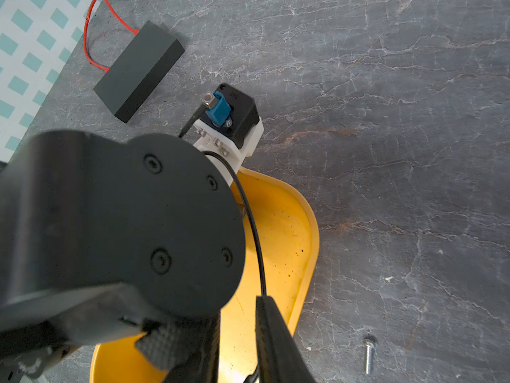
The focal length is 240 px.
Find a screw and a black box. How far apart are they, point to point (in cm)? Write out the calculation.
Screw: at (370, 343), depth ~ 20.3 cm
Black box: at (155, 48), depth ~ 40.4 cm
Difference across the image ~ 42.8 cm
Depth difference = 40.4 - 20.3 = 20.1 cm
Total distance = sqrt(difference across the image**2 + depth difference**2) = sqrt(42.8**2 + 20.1**2) = 47.3 cm
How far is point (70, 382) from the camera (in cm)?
30.2
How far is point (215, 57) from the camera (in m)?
0.38
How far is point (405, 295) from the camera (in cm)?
20.5
